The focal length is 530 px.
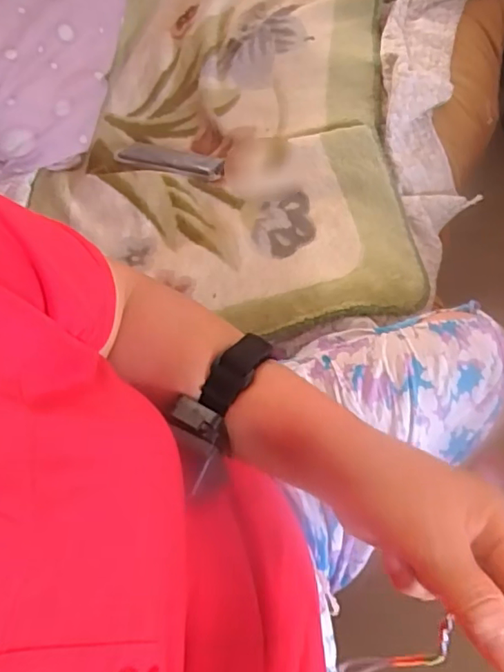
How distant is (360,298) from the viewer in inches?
22.24

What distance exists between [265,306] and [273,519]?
0.800ft

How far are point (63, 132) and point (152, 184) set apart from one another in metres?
0.147

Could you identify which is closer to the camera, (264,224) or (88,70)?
(264,224)

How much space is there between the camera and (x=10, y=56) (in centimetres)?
61.6

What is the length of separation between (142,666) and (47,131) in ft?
2.031

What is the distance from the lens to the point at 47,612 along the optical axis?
23.4 cm

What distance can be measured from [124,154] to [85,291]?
47.0cm

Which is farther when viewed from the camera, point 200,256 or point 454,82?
point 454,82

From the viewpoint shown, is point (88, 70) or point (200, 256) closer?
point (200, 256)

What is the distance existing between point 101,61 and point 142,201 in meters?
0.238

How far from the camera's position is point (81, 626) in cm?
24.3

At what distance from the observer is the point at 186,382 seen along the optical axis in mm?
352

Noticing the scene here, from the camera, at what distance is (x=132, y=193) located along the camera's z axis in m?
0.662

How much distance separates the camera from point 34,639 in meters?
0.227

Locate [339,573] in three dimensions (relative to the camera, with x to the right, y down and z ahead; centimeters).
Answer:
(7.9, 19.9, 50.4)

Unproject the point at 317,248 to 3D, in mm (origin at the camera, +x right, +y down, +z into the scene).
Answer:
(75, -104, 585)

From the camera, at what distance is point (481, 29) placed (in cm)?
70.8

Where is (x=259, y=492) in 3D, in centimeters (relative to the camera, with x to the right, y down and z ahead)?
(0.6, 9.6, 37.0)

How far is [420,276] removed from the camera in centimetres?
59.7

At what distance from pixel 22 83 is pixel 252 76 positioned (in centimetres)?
29.8
